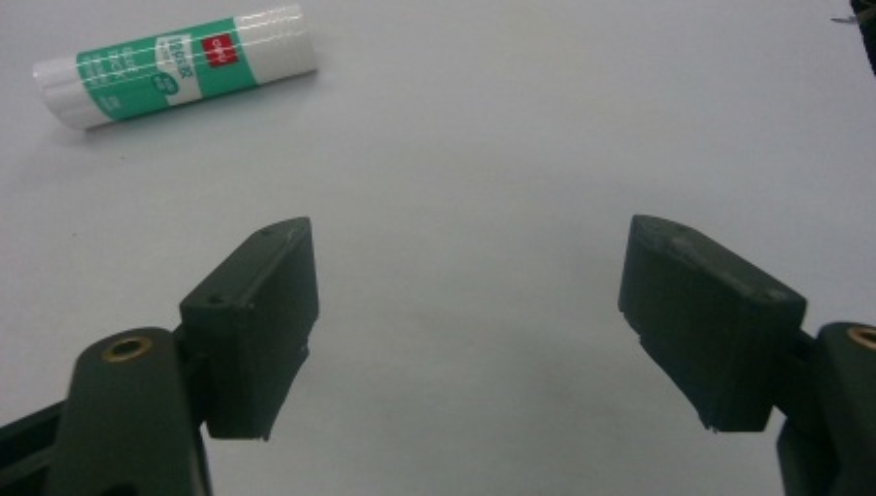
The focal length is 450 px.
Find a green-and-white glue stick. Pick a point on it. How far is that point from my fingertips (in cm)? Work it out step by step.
Where the fingertips would meet: pixel (472, 273), depth ≈ 11.2 cm
Green-and-white glue stick: pixel (170, 65), depth ≈ 16.2 cm
Forward = object depth - fingertip depth = 16.2 - 11.2 = 5.0 cm
Right of the fingertips ≈ -10.6 cm
Down from the fingertips ≈ -7.3 cm
Total distance = √(forward² + right² + down²) = √(5.0² + (-10.6)² + (-7.3)²) = 13.8 cm
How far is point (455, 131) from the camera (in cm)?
17.0
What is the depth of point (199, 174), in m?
0.164
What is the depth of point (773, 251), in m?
0.141
